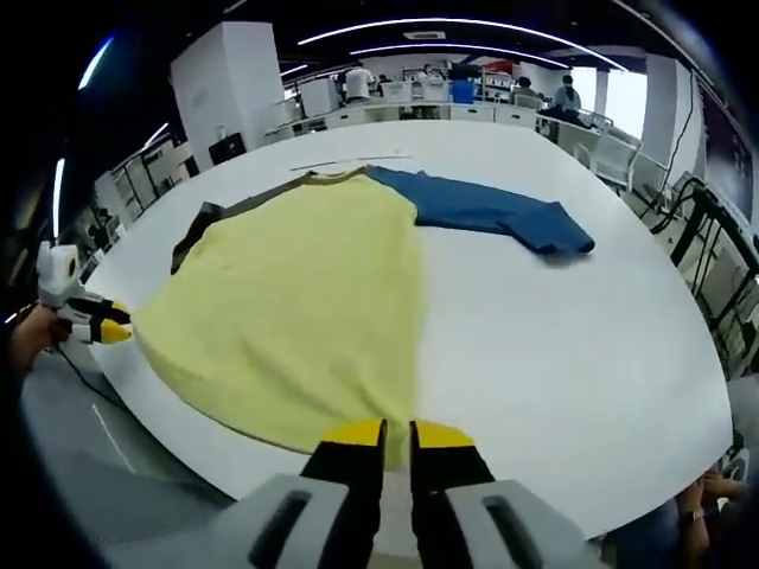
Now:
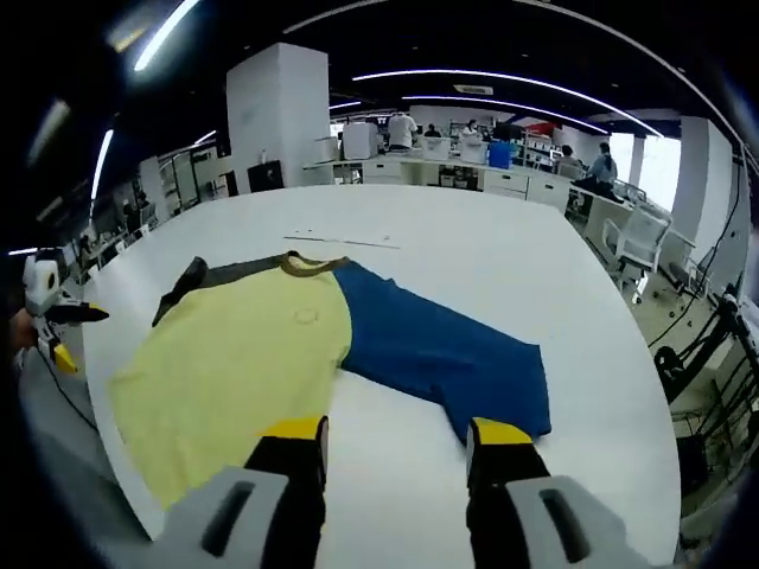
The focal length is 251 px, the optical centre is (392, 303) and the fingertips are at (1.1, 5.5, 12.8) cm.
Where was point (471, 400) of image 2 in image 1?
[531, 229]
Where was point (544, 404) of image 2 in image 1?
[581, 232]
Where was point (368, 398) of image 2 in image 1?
[451, 242]
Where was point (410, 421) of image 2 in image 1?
[494, 247]
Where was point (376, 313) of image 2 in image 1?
[424, 191]
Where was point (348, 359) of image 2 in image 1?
[419, 219]
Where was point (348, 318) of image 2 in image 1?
[401, 197]
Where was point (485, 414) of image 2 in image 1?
[545, 237]
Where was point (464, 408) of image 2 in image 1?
[528, 234]
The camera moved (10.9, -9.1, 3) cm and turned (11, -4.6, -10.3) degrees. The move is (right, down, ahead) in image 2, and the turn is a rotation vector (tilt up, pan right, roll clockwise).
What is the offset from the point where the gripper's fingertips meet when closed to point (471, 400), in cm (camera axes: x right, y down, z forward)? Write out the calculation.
In image 1: (531, 229)
Lens distortion: too large to triangulate
Depth ≈ 20.1 cm
Right of the camera ≈ 7.0 cm
Down from the camera ≈ 8.6 cm
Offset = (right, down, depth) - fingertips = (7.0, 8.6, 20.1) - (1.1, 5.5, 12.8) = (5.9, 3.1, 7.3) cm
Is that point where the fingertips would close? no
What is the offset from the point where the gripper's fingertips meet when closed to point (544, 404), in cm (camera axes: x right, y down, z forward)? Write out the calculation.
In image 1: (581, 232)
Lens distortion: too large to triangulate
Depth ≈ 18.1 cm
Right of the camera ≈ 13.7 cm
Down from the camera ≈ 9.1 cm
Offset = (right, down, depth) - fingertips = (13.7, 9.1, 18.1) - (1.1, 5.5, 12.8) = (12.6, 3.6, 5.3) cm
Is that point where the fingertips would close? no
